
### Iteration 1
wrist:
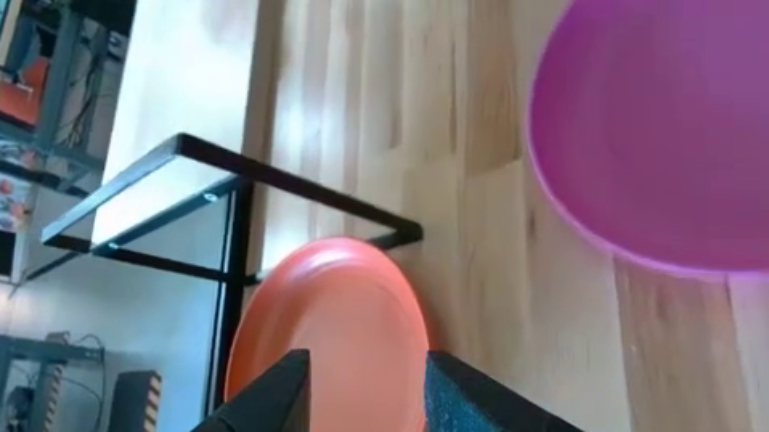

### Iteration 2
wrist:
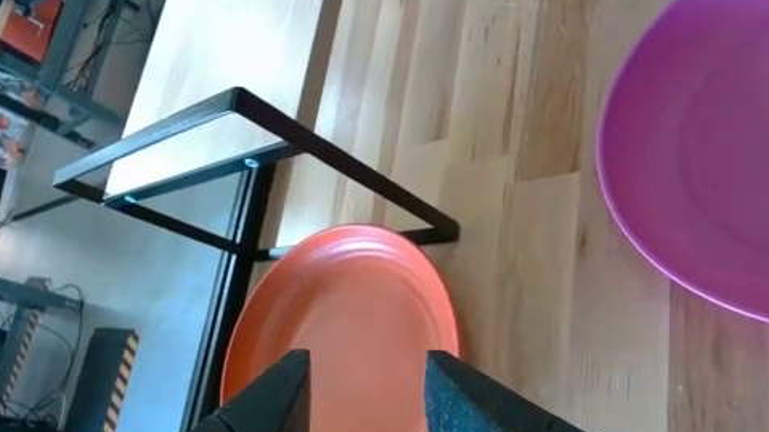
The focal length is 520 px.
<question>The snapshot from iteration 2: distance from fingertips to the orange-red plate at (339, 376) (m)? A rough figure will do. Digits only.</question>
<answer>0.25</answer>
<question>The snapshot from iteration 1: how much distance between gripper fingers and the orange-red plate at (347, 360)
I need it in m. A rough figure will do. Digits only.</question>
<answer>0.26</answer>
